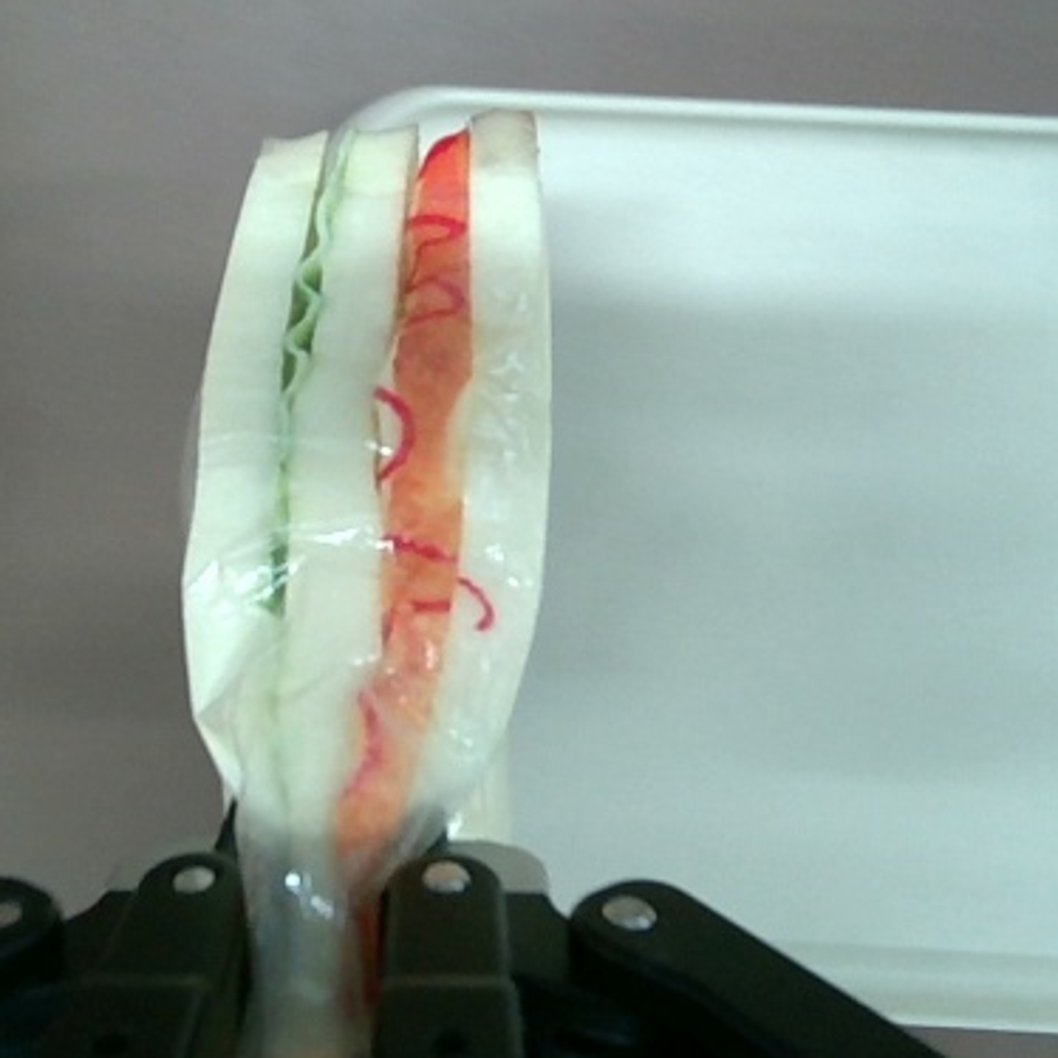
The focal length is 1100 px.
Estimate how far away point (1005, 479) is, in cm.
29.4
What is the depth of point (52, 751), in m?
0.33
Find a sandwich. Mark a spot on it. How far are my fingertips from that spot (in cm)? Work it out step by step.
Where the fingertips would meet: pixel (353, 793), depth ≈ 16.3 cm
Sandwich: pixel (371, 570), depth ≈ 12.7 cm
Forward = object depth - fingertip depth = 12.7 - 16.3 = -3.6 cm
Right of the fingertips ≈ 0.5 cm
Down from the fingertips ≈ -3.8 cm
Distance = √(forward² + right² + down²) = √((-3.6)² + 0.5² + (-3.8)²) = 5.3 cm
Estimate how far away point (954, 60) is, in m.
0.27
